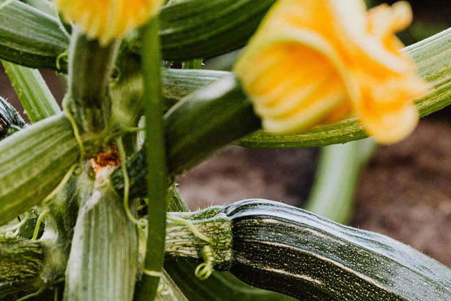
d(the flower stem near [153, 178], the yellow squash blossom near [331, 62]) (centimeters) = 11.9
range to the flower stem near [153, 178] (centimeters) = 54.7
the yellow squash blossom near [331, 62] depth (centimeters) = 49.2
